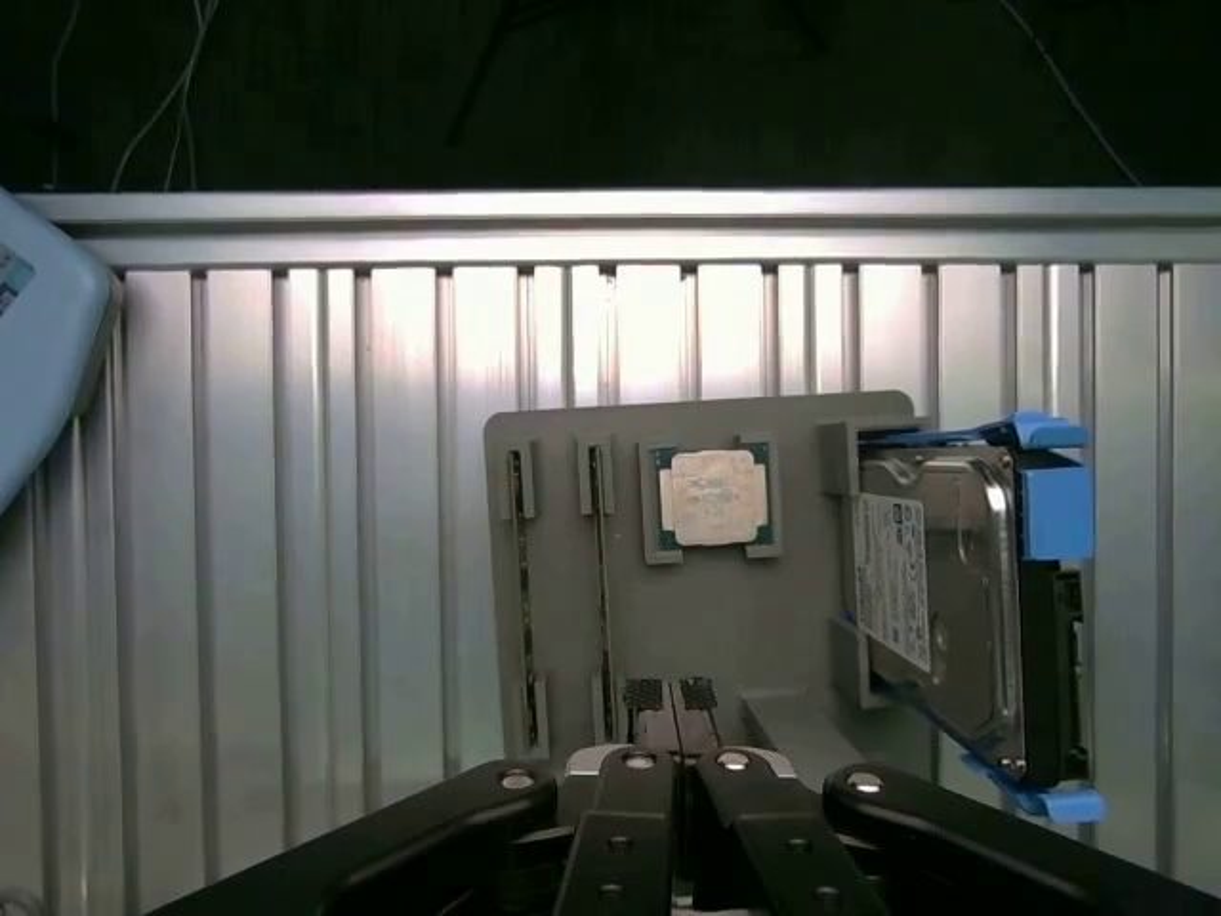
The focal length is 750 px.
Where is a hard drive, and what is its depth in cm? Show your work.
Location: (973, 621)
Edges: (962, 445), (975, 756)
Size in pixels = sqrt((975 - 962)^2 + (756 - 445)^2) = 311 px
Real size ≈ 10.1 cm
Distance = focal length * real size / size in pixels = 750 * 10.1 / 311 = 24.4 cm
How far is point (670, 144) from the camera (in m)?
1.171
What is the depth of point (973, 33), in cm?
120.6
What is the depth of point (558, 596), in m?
0.359
